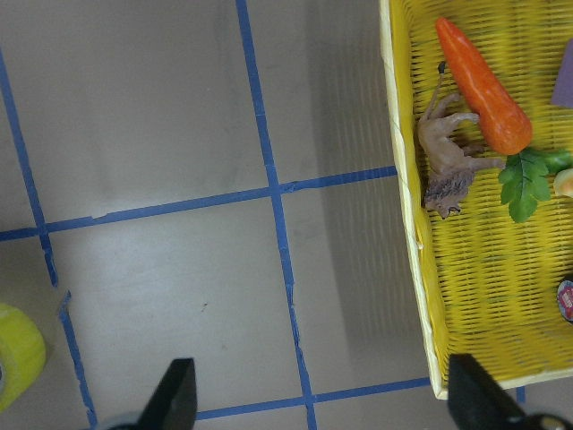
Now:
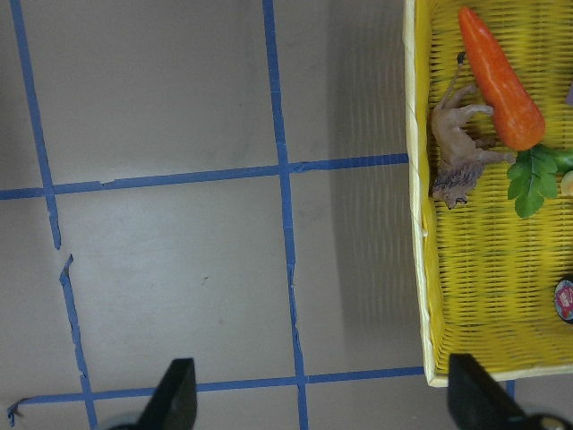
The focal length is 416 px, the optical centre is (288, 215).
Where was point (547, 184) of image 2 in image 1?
[539, 187]
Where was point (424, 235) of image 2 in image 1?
[420, 247]
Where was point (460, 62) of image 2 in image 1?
[441, 71]
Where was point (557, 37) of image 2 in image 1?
[536, 38]
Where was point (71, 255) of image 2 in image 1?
[68, 292]
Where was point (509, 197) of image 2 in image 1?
[503, 201]
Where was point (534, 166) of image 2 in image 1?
[524, 169]
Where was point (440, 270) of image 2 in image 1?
[440, 279]
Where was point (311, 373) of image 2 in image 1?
[318, 392]
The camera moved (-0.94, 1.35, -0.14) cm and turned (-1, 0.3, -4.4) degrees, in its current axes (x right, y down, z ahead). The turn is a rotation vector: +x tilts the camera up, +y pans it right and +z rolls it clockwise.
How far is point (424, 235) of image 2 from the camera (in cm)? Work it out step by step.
Same point in image 1: (420, 247)
Lens distortion: small
With the camera's turn undone = (420, 247) rotated by (1, -0.3, 4.4) degrees = (415, 250)
Disparity in y = 250 - 235 = 15 px
Pixels from centre = 250 - 215 = 35 px
Depth = (focal length × move down - pixels from centre × move ahead) / disparity = (416 × 1.35 - 35 × (-0.14)) / 15 = (561.6 - (-4.9)) / 15 = 566.5 / 15 = 37.8 cm
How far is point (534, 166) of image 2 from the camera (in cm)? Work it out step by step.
Same point in image 1: (524, 169)
Lens distortion: small
With the camera's turn undone = (524, 169) rotated by (1, -0.3, 4.4) degrees = (525, 180)
Disparity in y = 180 - 166 = 14 px
Pixels from centre = 180 - 215 = -35 px
Depth = (focal length × move down - pixels from centre × move ahead) / disparity = (416 × 1.35 - (-35) × (-0.14)) / 14 = (561.6 - 4.9) / 14 = 556.7 / 14 = 39.8 cm
